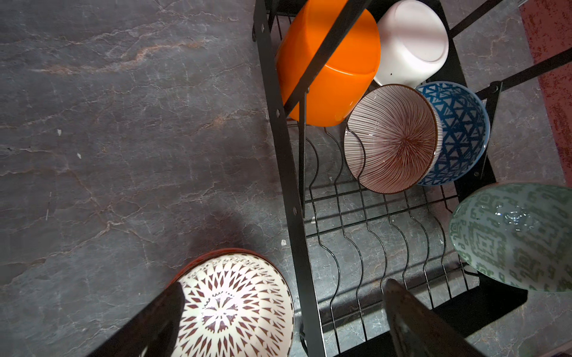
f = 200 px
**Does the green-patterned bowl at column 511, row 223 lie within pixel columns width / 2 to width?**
yes

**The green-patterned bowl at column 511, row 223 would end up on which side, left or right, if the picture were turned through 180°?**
left

